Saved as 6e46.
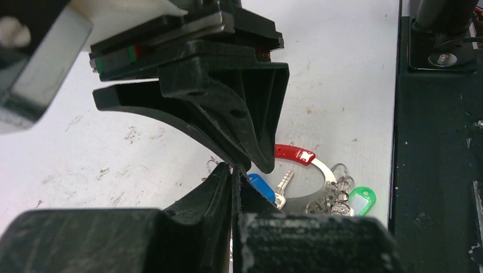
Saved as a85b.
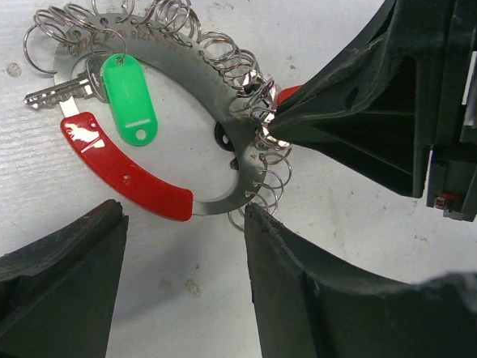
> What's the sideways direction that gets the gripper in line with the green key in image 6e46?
right
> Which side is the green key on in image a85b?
left
